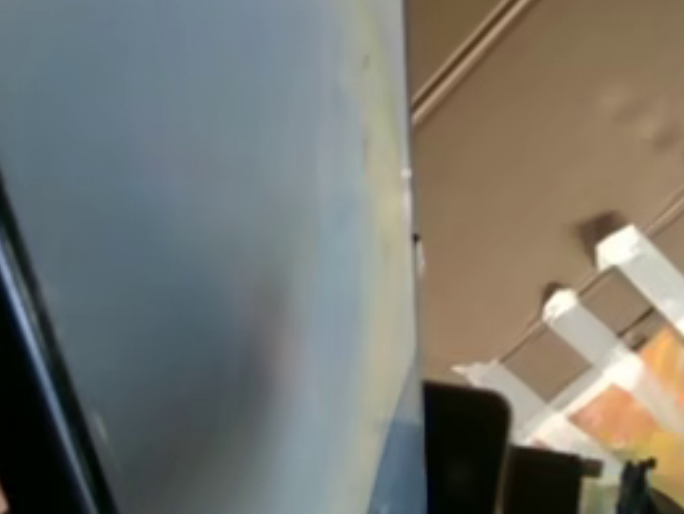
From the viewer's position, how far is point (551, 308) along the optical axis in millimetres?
1092

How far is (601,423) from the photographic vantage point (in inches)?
46.79

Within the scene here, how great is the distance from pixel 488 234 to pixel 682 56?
293 millimetres

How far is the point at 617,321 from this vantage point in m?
1.095

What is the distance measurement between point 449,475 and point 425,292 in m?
0.874

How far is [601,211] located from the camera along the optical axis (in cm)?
101.5

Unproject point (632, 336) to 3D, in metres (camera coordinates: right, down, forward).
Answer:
(0.373, 0.102, 1.107)

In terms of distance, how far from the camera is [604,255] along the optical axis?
1.043 m

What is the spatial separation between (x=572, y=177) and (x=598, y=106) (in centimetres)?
9.0

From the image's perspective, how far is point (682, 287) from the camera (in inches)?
41.76

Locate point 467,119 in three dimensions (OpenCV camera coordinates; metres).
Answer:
(0.141, -0.155, 0.961)

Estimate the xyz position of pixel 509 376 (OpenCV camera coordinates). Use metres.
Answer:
(0.224, 0.159, 1.153)

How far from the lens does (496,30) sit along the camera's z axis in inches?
35.58

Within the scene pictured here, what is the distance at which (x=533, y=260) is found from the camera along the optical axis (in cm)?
105.6

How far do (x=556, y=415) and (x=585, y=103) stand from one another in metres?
0.459

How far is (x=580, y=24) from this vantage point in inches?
35.26

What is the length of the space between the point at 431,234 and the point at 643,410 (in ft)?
1.320
